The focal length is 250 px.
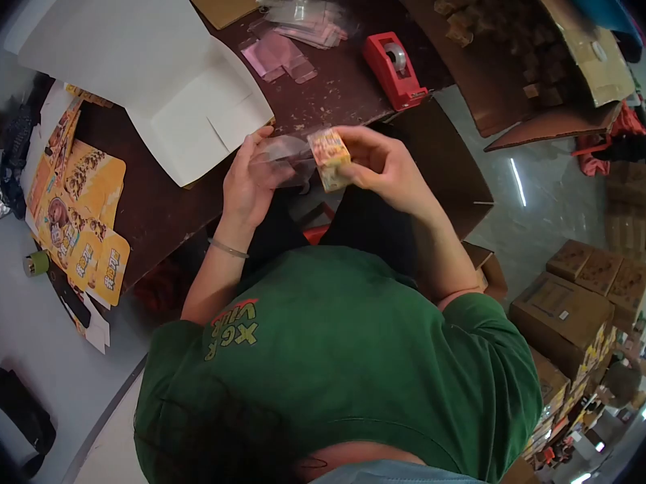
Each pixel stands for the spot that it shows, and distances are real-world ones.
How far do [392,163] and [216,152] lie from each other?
30.3 centimetres

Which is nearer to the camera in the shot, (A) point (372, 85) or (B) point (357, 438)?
(B) point (357, 438)

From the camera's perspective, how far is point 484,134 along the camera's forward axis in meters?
0.427

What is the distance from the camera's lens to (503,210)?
3.452 ft

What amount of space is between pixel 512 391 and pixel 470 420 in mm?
54

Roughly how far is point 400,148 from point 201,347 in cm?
31.4

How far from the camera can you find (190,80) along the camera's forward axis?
0.363 meters

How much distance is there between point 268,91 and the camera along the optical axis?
39.4cm

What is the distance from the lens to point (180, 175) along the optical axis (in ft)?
1.234

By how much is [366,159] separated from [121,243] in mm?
529

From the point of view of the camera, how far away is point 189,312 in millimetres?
335

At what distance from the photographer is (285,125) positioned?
1.343 feet

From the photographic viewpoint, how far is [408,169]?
258 millimetres

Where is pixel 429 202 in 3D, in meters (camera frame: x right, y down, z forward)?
(0.128, -0.047, 0.276)

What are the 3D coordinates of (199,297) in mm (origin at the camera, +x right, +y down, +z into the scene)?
(-187, 86, 336)

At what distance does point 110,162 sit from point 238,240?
38.6 centimetres

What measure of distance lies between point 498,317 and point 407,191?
20.3 centimetres

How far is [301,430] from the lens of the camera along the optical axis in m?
0.143

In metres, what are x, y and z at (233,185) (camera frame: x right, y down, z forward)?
(-0.114, -0.072, 0.296)
